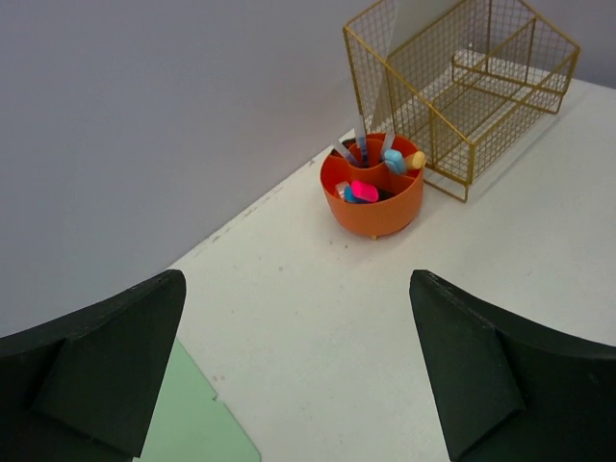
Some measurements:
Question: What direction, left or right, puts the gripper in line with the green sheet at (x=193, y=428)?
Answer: left

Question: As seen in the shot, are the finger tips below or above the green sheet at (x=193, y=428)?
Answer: above

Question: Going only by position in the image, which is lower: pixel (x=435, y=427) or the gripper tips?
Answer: pixel (x=435, y=427)

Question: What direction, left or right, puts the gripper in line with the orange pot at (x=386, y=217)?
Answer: right

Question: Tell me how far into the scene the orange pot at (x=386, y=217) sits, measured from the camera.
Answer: 526 mm

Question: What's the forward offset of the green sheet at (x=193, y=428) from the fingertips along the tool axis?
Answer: 29 mm

